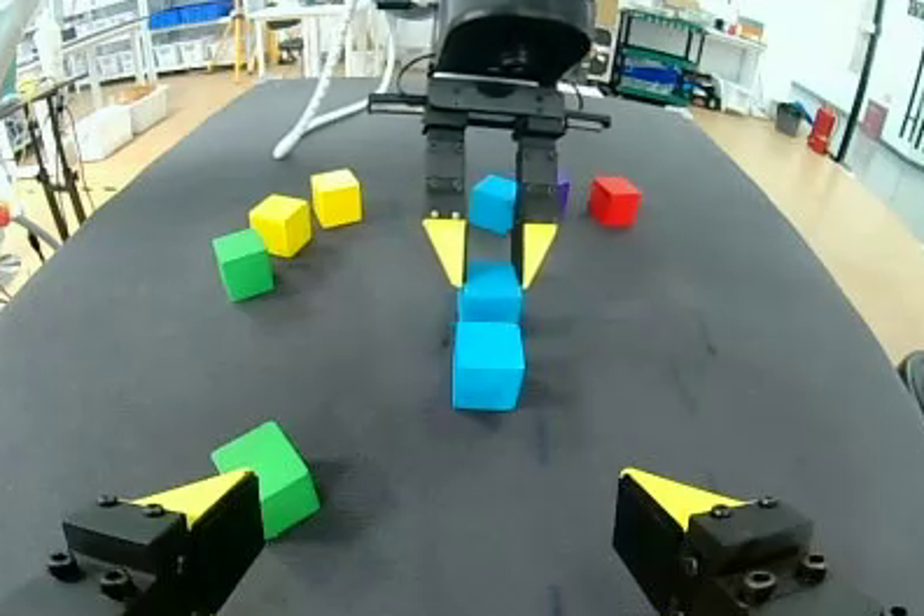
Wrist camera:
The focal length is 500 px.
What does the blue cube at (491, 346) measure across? A grasp on the blue cube at (491, 346) requires a jaw opening of about 31 mm.
